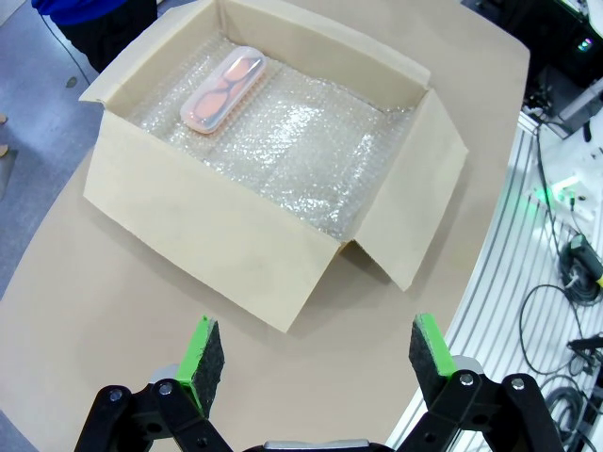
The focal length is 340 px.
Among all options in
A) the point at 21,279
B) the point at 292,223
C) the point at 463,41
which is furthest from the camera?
the point at 463,41

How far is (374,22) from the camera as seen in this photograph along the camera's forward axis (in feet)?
1.86

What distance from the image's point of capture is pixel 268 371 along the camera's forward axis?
0.40 m

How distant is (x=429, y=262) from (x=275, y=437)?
311 millimetres

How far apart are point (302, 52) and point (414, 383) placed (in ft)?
1.65

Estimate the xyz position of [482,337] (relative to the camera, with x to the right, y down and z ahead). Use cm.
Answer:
(35.2, 20.7, 57.7)

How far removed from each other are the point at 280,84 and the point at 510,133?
419 mm

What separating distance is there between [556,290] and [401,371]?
1.615 feet

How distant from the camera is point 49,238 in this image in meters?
0.41

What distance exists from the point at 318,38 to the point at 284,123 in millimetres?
138

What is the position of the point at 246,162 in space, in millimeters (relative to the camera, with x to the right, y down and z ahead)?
(-75, -94, 460)

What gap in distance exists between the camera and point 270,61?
51.0cm

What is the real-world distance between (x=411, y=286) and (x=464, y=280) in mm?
87

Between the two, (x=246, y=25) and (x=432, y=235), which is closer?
(x=432, y=235)

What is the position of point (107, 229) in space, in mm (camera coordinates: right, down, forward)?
(-271, -3, 427)

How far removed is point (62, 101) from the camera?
152.5 cm

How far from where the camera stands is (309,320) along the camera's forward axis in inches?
16.53

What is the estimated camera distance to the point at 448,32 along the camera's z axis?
1.917ft

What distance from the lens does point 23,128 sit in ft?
4.78

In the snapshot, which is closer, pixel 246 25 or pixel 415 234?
pixel 415 234

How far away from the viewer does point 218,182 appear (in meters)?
0.35

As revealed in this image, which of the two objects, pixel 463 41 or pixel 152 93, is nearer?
pixel 152 93

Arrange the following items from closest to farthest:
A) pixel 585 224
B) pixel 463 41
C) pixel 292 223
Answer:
pixel 292 223 < pixel 463 41 < pixel 585 224
